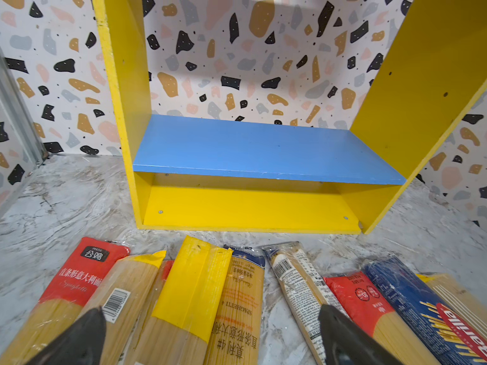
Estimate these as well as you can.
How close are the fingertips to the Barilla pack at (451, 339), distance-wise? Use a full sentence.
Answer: Measured at the fingertips, my distance to the Barilla pack at (451, 339) is 415 millimetres.
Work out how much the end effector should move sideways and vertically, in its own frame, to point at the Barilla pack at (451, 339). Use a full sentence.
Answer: To center the Barilla pack at (451, 339) on the tool axis, the gripper moves 338 millimetres to the right and 210 millimetres down.
